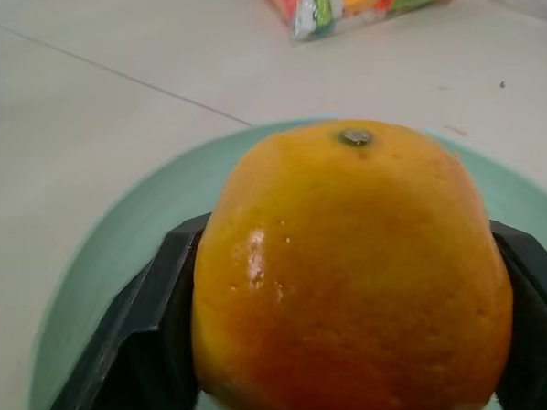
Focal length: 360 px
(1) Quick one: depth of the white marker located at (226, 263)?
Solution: I don't see a white marker.
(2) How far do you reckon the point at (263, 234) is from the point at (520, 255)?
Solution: The distance separating the point at (263, 234) and the point at (520, 255) is roughly 4.9 centimeters.
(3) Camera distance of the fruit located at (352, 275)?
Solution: The fruit located at (352, 275) appears at a camera distance of 5.6 centimeters.
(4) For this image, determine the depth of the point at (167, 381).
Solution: The depth of the point at (167, 381) is 6.2 centimeters.
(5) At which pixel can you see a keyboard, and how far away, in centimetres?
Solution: I can't answer that: there isn't a keyboard in the photo.
